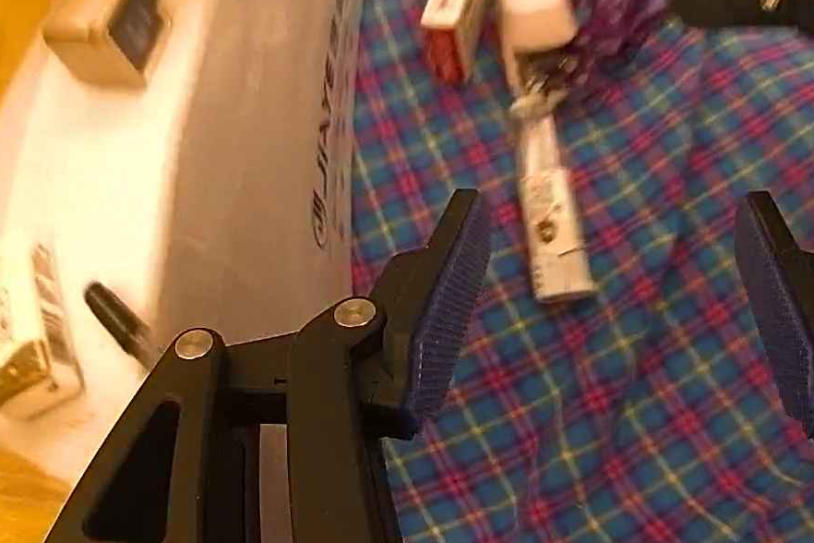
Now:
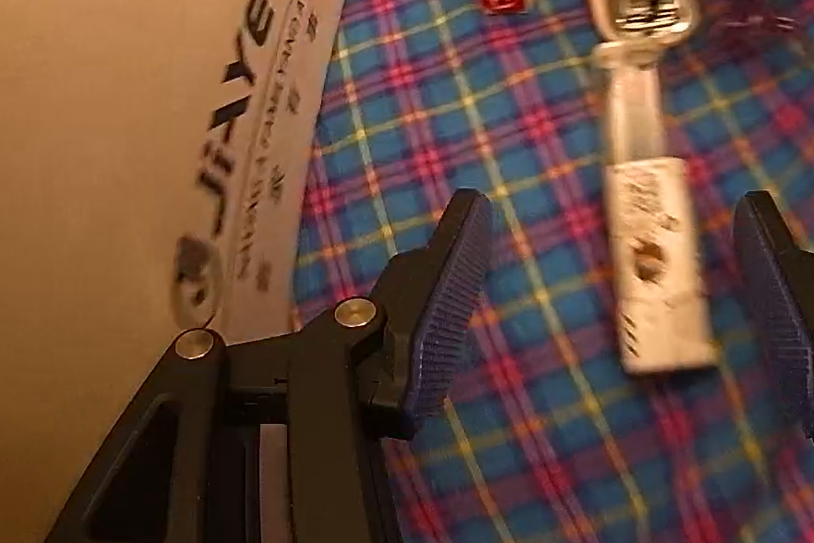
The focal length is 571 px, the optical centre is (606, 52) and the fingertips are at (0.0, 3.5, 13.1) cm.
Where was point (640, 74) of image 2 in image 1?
[542, 119]
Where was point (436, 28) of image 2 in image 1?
[408, 98]
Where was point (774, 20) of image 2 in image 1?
[632, 77]
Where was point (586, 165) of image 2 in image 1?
[508, 178]
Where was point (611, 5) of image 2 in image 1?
[521, 76]
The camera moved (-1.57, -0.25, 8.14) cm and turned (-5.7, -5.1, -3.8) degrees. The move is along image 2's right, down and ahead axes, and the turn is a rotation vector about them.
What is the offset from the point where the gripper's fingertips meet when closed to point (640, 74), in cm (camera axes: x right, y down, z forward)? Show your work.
Match in image 1: (542, 119)
Lens distortion: small
With the camera's turn undone = (542, 119) rotated by (5.7, 5.1, 3.8) degrees = (591, 59)
Parallax in x = 591 − 640 = -49 px
Pixels from centre = 591 − 606 = -15 px
Depth = (focal length × move right − pixels from centre × move ahead) / parallax = (571 × (-1.57) − (-15) × 8.14) / (-49) = (-896.47 − (-122.1)) / (-49) = -774.37 / (-49) = 15.8 cm
Right of the camera = (x − centre x) × depth / focal length = (640 − 606) × 15.8 / 571 = 0.9 cm
Down from the camera = (y − centre y) × depth / focal length = (74 − 52) × 15.8 / 571 = 0.6 cm
Offset = (right, down, depth) − fingertips = (0.9, 0.6, 15.8) − (0.0, 3.5, 13.1) = (0.9, -2.9, 2.7) cm
Between the fingers? no
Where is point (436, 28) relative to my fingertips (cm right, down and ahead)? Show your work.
Match in image 1: (408, 98)
Lens distortion: too large to triangulate
Depth by eye ≈ 15.7 cm
Right of the camera = (x − centre x) × depth / focal length = (436 − 606) × 15.7 / 571 = -4.7 cm
Down from the camera = (y − centre y) × depth / focal length = (28 − 52) × 15.7 / 571 = -0.7 cm
Offset = (right, down, depth) − fingertips = (-4.7, -0.7, 15.7) − (0.0, 3.5, 13.1) = (-4.7, -4.2, 2.6) cm
Between the fingers? no
